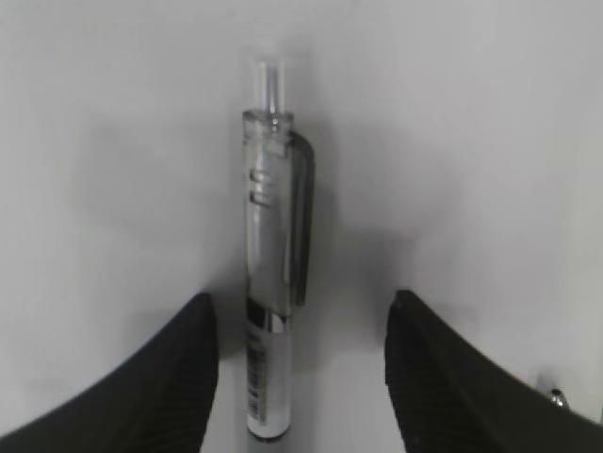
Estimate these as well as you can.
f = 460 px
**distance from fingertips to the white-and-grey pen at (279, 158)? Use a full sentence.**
The straight-line distance between the gripper tips and the white-and-grey pen at (279, 158) is 43 mm.

